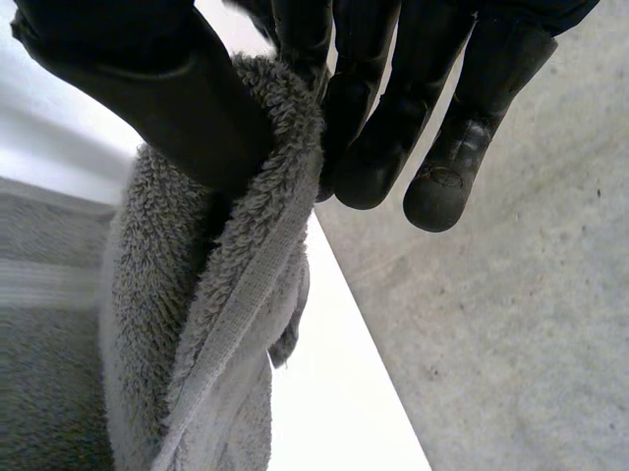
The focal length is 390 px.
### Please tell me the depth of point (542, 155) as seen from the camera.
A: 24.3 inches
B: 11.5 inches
A

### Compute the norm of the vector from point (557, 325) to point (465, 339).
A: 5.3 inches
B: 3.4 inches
A

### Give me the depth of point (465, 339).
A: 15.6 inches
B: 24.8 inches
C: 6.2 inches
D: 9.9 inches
B

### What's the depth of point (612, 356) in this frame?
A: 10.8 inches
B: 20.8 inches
B

